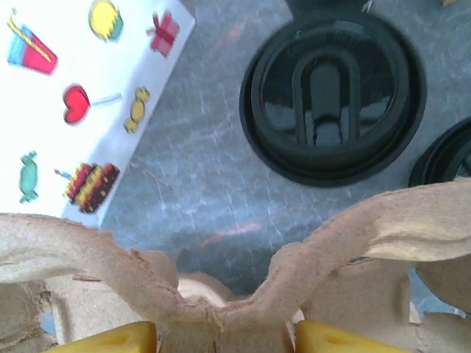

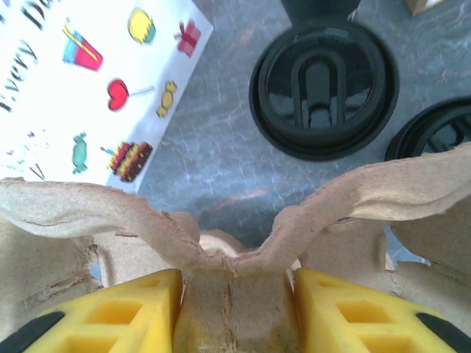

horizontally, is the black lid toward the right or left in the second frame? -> right
